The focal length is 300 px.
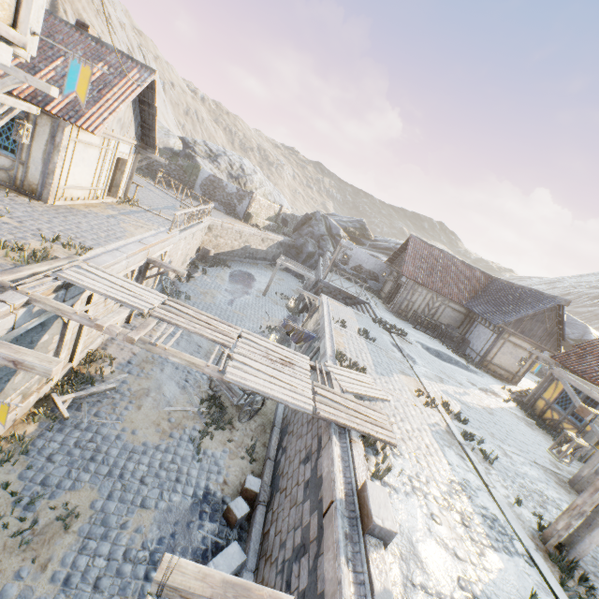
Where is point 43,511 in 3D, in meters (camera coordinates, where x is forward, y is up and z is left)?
(5.71, -4.04, 4.88)

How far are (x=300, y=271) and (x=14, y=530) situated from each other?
19.2m

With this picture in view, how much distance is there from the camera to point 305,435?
26.3 feet

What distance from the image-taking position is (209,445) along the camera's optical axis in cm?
877

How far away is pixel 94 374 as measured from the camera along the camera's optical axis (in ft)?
29.9

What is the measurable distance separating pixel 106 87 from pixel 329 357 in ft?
41.1

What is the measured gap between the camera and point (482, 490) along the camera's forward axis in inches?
277

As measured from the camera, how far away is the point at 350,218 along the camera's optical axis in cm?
4619

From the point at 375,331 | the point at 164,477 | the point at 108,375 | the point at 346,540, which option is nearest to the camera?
the point at 346,540

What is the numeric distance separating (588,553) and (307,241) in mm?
32673

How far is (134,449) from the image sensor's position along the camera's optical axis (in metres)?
7.61

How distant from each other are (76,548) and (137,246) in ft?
27.6

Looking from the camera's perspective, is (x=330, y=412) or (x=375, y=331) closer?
(x=330, y=412)

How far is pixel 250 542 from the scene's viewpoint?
21.4ft

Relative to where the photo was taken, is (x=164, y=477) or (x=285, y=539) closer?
(x=285, y=539)

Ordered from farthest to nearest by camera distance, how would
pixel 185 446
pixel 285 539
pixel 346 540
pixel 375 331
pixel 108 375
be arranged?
pixel 375 331 → pixel 108 375 → pixel 185 446 → pixel 285 539 → pixel 346 540

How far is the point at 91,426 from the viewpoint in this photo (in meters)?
7.64

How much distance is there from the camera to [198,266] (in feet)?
74.6

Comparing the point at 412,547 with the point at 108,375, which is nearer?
the point at 412,547

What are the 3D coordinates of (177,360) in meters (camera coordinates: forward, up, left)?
(6.12, -1.25, 2.49)

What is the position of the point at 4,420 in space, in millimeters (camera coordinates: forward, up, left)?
(4828, -1954, 4760)

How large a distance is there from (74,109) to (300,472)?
13199 millimetres

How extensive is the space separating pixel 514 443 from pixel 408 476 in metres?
7.07
